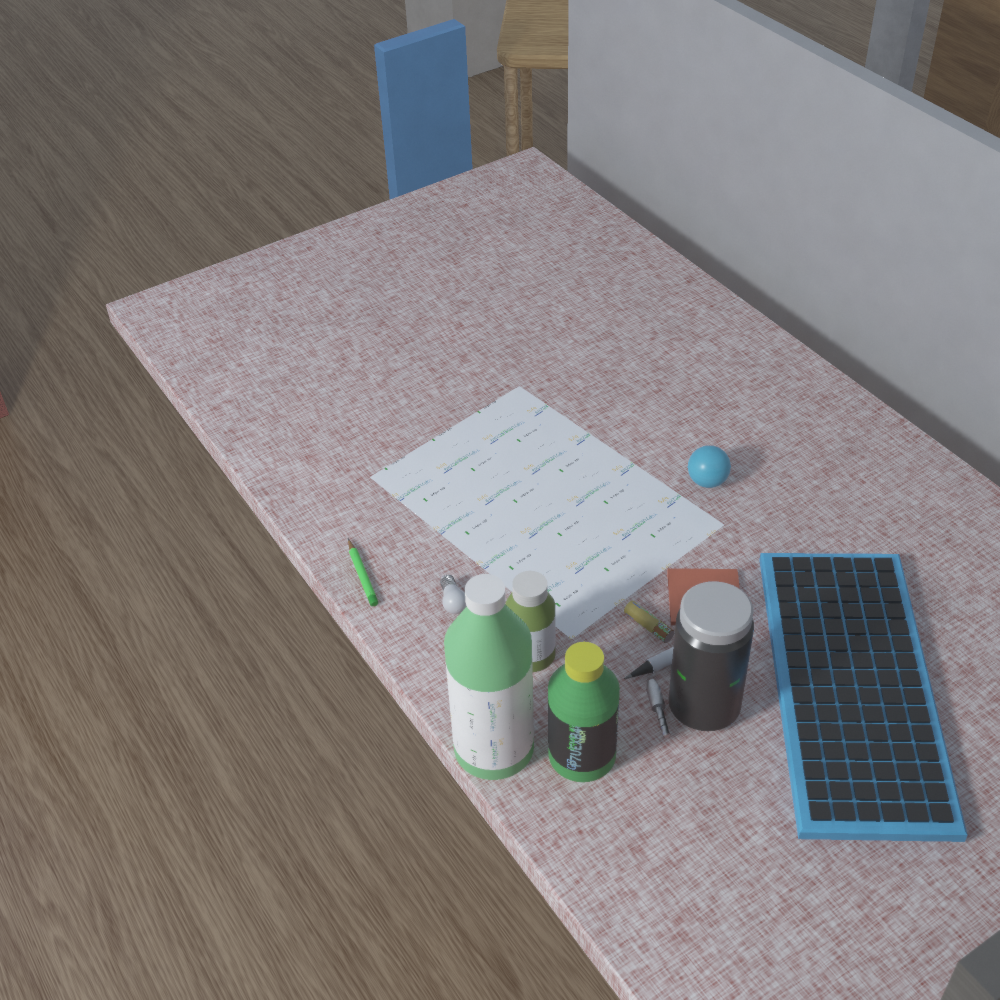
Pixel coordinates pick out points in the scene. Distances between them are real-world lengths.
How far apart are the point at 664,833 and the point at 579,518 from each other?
0.359 meters

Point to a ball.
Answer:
[709, 466]

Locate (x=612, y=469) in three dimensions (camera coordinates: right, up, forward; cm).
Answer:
(11.6, 3.1, 136.0)

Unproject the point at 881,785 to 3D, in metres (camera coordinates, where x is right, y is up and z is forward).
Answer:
(0.307, -0.230, 1.063)

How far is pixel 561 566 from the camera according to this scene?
1266 millimetres

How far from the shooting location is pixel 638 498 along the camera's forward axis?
1328mm

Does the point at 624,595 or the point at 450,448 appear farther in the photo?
the point at 450,448

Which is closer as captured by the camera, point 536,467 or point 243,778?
point 536,467

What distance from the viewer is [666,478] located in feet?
4.423

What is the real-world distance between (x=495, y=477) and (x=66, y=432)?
1.525 m

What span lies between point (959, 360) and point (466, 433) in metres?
0.526

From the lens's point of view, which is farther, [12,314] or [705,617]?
[12,314]

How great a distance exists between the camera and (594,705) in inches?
40.50

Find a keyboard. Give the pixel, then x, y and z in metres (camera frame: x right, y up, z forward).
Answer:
(857, 701), at (0.304, -0.171, 1.122)

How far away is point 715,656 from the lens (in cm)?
104.8

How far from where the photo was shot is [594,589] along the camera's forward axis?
1.244 m

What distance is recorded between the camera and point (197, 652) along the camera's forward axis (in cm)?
220.7

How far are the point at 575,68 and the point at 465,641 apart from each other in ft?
3.442

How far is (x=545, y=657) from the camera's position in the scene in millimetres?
1168
